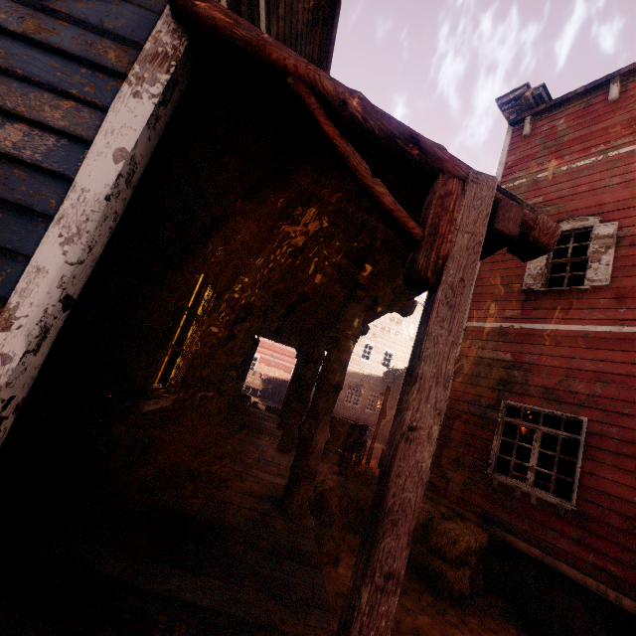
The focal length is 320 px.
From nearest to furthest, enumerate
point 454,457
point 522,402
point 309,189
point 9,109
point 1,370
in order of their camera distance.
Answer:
point 1,370, point 9,109, point 309,189, point 522,402, point 454,457

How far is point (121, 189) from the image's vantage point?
5.39 feet

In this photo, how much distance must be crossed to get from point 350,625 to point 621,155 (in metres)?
9.47

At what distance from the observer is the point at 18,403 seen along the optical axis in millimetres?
1463

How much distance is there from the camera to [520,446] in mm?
9773

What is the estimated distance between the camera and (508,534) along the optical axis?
566 centimetres

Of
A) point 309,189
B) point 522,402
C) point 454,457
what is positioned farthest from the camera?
point 454,457

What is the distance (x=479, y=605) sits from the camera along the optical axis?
4.99m

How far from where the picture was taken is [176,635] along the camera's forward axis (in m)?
1.58

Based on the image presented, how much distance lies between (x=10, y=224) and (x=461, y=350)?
26.6ft

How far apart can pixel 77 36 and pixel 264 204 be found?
2.10 m

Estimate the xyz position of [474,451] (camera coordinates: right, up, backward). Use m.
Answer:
(3.29, -2.81, -6.69)

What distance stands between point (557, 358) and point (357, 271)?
5.05m

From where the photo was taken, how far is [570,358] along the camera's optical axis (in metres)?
6.02

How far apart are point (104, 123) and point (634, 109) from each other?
10078 mm

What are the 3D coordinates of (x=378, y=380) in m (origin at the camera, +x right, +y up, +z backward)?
(5.12, -5.29, -27.08)

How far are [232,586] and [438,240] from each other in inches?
95.7

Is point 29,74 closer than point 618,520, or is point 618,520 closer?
point 29,74

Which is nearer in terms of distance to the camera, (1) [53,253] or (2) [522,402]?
(1) [53,253]

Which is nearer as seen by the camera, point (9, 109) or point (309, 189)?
point (9, 109)

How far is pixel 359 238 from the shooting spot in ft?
10.5

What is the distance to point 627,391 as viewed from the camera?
524 centimetres

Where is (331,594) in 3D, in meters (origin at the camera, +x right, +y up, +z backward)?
(0.17, -3.52, -4.04)
